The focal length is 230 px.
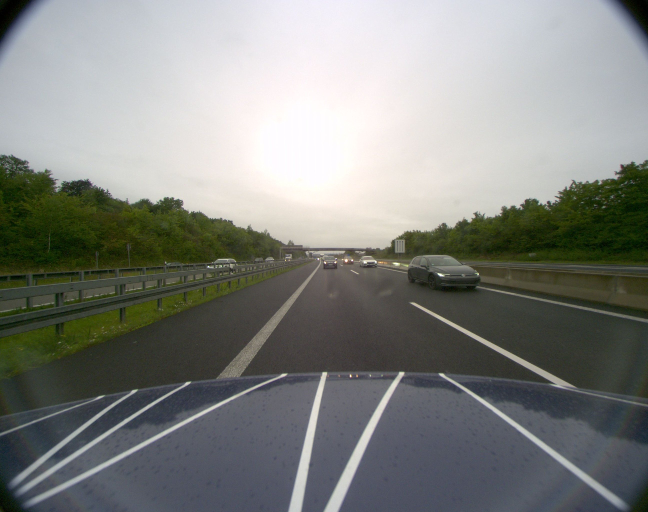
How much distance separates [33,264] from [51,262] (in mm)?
1528

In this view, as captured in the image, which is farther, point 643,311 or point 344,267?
point 344,267

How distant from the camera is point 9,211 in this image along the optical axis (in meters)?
30.9

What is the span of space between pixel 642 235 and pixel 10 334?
4614 centimetres

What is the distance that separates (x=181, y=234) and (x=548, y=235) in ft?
221

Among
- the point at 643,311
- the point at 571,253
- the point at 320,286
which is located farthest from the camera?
the point at 571,253

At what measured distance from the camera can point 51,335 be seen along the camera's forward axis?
15.0 feet

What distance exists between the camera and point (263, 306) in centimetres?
796

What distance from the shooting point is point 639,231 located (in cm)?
2575

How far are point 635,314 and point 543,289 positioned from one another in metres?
2.55

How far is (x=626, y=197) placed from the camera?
1084 inches

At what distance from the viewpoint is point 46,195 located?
3333cm

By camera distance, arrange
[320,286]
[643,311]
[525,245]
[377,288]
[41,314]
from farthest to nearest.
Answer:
[525,245] > [320,286] > [377,288] > [41,314] > [643,311]

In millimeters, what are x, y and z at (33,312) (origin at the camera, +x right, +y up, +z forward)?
(-8410, -1566, 6559)

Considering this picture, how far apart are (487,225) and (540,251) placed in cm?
1140

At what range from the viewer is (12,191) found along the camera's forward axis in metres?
31.9

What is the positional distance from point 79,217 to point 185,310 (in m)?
43.4

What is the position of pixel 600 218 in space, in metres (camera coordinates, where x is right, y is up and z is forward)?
(37.39, 5.44, 30.91)

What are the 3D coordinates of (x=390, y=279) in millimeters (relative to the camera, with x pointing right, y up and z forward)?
(4357, -1377, 15167)

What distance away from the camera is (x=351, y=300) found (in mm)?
8521

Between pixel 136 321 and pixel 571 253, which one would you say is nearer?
pixel 136 321

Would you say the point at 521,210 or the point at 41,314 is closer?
the point at 41,314

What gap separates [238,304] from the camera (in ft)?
27.2
